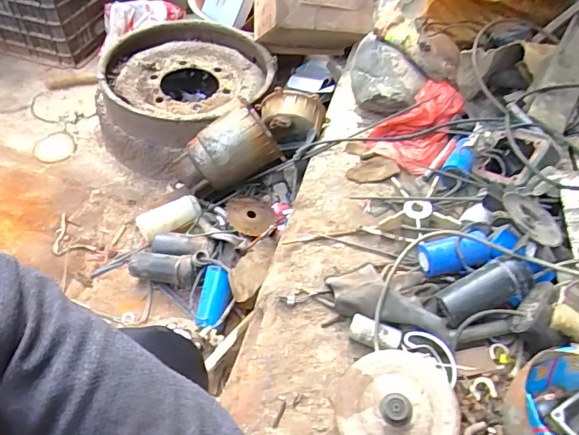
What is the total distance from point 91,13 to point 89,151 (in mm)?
493

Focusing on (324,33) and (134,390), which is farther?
(324,33)

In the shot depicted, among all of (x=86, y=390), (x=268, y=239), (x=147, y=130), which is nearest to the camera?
(x=86, y=390)

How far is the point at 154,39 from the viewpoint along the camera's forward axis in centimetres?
124.4

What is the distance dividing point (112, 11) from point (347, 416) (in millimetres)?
1370

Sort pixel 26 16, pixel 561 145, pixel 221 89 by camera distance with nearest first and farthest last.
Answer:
pixel 561 145, pixel 221 89, pixel 26 16

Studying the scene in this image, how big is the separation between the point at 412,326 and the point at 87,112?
1.014 metres

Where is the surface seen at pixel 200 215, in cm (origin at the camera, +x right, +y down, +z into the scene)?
(-18.0, -0.4, 94.9)

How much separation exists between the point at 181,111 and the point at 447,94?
22.81 inches

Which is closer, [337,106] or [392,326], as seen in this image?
[392,326]

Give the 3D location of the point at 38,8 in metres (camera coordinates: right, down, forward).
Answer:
(-0.673, -0.560, 1.261)

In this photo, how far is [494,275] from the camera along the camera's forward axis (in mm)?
653

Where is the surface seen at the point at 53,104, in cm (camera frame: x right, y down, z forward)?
(-63.8, -30.5, 127.5)

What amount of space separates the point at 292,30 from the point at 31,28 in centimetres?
78.5

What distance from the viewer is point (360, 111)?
1.021m

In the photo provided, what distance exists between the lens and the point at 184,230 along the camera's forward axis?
0.925m

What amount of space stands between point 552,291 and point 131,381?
0.575 m

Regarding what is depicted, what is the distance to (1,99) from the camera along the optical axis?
125.0cm

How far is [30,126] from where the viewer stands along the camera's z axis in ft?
3.957

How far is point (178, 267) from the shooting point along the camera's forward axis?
846 mm

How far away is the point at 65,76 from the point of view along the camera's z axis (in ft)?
4.388

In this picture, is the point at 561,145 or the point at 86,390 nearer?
the point at 86,390

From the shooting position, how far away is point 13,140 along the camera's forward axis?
3.788ft
